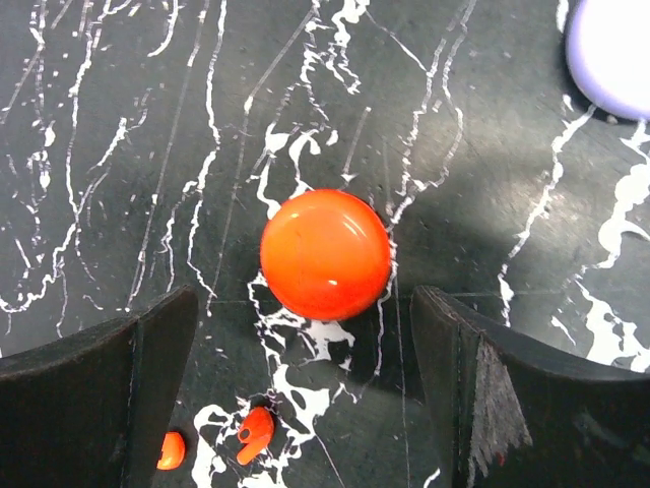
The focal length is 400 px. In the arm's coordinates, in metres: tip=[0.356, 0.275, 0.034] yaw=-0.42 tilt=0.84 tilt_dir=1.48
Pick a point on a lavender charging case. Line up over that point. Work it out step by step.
Lavender charging case: pixel (607, 35)
Spot straight below the gripper: (304, 292)
Gap right in the image ≈ 0.093 m
Gap up in the image ≈ 0.080 m
Image right, in the arm's axes = (cos(yaw), sin(yaw)) = (cos(-0.42), sin(-0.42)) = (0.913, -0.408)
Image up, in the arm's axes = (-sin(yaw), cos(yaw)) = (0.408, 0.913)
Move = gap right × image right + gap up × image up = 0.093 × (0.913, -0.408) + 0.080 × (0.408, 0.913) = (0.118, 0.035) m
Target = tip + move = (0.356, 0.275) + (0.118, 0.035) = (0.474, 0.310) m
Length of the move = √(0.118² + 0.035²) = 0.123 m
Lined up before moving (within 0.02 m)? 0.123 ≥ 0.02, so no
